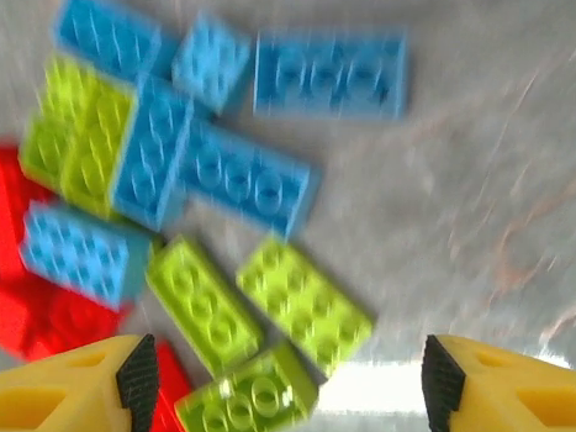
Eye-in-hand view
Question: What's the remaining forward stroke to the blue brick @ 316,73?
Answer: 134 mm forward.

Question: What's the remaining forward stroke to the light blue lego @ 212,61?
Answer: 156 mm forward.

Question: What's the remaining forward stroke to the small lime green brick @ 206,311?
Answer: 120 mm forward.

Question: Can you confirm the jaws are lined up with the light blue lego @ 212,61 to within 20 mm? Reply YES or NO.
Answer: NO

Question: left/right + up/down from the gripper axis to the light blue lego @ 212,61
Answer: 35 mm left, then 22 mm up.

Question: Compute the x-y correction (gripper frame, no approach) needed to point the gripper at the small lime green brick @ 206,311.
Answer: 41 mm left, then 96 mm down.

